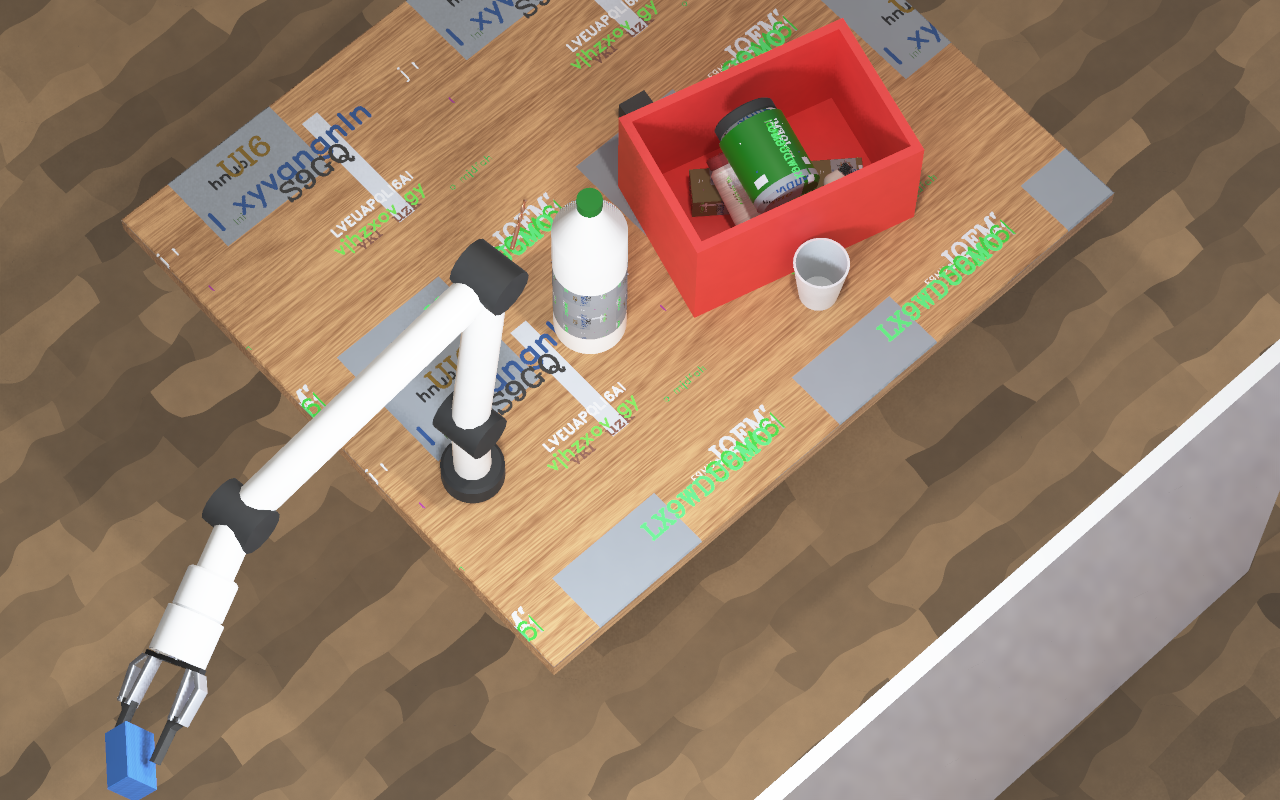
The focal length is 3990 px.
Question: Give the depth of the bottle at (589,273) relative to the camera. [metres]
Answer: 4.55 m

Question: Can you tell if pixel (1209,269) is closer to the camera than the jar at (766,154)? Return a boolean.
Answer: false

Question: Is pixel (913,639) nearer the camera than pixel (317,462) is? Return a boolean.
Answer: false

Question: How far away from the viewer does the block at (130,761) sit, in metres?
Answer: 4.28 m

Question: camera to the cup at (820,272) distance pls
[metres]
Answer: 4.78 m

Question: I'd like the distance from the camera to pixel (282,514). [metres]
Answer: 5.32 m

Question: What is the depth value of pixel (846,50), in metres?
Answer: 4.75 m

